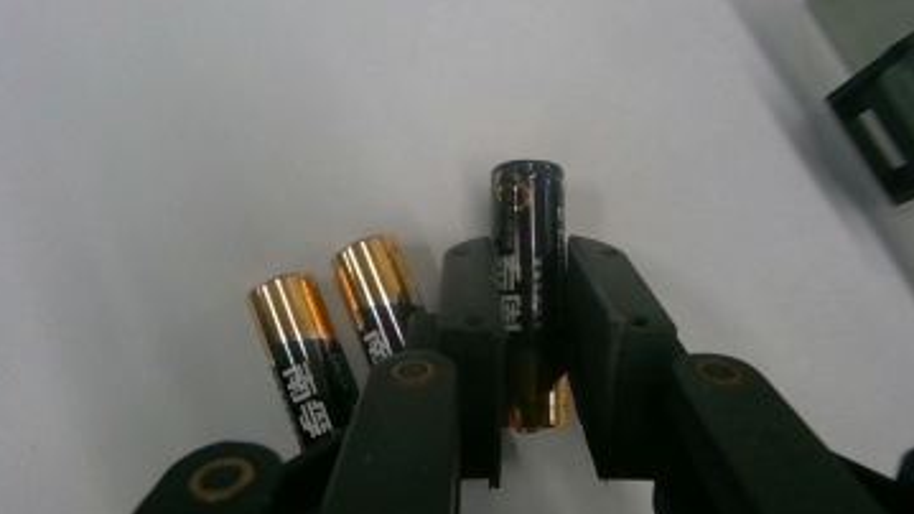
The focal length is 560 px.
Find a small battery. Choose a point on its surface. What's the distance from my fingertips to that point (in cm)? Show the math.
Where the fingertips would meet: pixel (521, 293), depth ≈ 11.2 cm
Small battery: pixel (311, 370), depth ≈ 10.6 cm
Ahead = object depth - fingertip depth = 10.6 - 11.2 = -0.6 cm
Right of the fingertips ≈ -4.1 cm
Down from the fingertips ≈ 1.4 cm
Total distance = √(ahead² + right² + down²) = √((-0.6)² + (-4.1)² + 1.4²) = 4.4 cm
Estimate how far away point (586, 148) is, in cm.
12.3
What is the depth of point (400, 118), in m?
0.126
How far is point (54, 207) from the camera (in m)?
0.126
